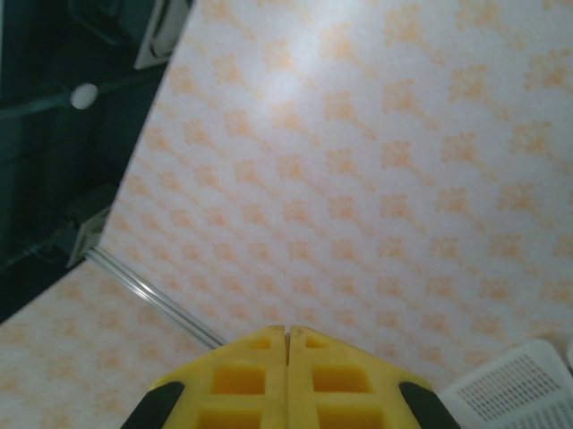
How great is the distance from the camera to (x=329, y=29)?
1.677 ft

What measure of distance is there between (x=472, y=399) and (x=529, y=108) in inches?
22.55

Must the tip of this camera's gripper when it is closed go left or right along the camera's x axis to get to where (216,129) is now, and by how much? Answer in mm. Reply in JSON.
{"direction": "left", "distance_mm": 139}

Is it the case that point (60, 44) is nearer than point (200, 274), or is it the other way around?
point (200, 274)

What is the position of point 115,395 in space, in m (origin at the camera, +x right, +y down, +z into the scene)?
(-0.391, 0.411, 0.773)

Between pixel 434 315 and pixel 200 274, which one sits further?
pixel 200 274

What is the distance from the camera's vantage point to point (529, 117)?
0.48 m

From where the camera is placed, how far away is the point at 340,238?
2.256 ft

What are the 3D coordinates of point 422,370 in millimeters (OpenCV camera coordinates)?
(300, 362, 791)

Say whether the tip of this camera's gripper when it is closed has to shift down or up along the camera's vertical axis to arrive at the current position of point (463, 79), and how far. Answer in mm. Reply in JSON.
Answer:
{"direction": "up", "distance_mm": 222}

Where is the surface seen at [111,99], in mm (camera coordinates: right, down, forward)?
(-1750, -1098, 3402)

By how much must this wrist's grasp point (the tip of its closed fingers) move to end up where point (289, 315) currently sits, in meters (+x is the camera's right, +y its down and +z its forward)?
(-0.002, 0.215, 0.751)

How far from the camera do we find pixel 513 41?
1.476ft

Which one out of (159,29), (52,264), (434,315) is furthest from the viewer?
(52,264)

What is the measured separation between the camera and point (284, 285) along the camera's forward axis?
2.624ft

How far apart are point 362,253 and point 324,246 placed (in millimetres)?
76

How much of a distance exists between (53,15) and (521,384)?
11.264 feet

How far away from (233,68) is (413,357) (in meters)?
0.71

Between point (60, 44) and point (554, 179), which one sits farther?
point (60, 44)

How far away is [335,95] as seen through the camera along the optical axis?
55.6 centimetres

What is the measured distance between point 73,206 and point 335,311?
3741mm

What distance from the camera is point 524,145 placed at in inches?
19.86

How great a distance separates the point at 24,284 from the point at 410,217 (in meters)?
4.38

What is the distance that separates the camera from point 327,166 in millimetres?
622

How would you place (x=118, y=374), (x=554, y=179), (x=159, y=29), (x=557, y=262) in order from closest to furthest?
(x=554, y=179) < (x=557, y=262) < (x=118, y=374) < (x=159, y=29)

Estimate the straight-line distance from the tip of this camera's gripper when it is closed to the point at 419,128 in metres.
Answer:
0.52

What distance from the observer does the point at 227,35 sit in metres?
0.56
